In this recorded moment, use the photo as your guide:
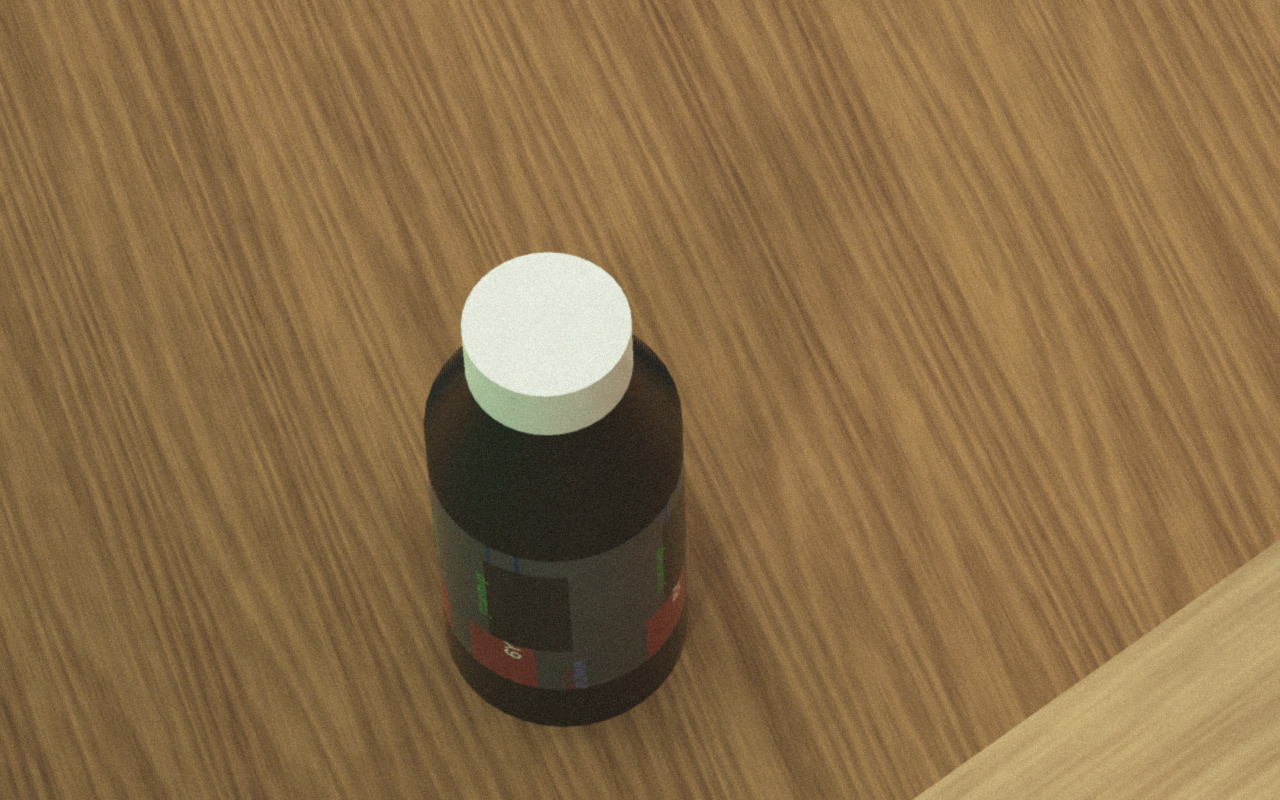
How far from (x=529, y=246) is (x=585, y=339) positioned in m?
0.14

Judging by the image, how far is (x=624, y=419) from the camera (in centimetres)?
90.9

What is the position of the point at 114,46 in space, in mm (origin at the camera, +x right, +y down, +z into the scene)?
(-109, -73, 1063)

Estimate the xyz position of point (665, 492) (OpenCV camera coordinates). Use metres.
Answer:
(0.005, 0.017, 0.925)

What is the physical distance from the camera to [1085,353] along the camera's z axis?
1019 millimetres

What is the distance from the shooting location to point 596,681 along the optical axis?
963 millimetres

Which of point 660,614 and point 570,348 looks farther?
point 660,614

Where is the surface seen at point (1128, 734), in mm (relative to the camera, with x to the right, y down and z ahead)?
(55, 37, 573)

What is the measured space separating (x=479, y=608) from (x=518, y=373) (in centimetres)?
7.0

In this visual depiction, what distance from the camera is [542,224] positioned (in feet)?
3.40

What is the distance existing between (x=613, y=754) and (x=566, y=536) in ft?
0.24

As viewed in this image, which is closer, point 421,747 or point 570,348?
point 570,348

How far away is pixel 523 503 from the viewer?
91.2 cm

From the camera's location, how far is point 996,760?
0.57 meters

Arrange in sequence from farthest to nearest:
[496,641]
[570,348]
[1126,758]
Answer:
[496,641]
[570,348]
[1126,758]

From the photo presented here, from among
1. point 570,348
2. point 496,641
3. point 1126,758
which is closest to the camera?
point 1126,758

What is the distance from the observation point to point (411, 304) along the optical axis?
40.48 inches

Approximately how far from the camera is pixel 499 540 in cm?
92.1

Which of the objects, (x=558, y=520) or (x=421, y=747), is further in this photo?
(x=421, y=747)

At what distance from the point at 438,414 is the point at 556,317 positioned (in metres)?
0.04

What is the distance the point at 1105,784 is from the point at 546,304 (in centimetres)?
34.4

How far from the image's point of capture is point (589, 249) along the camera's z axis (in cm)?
103.4

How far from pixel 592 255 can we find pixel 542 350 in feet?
0.46
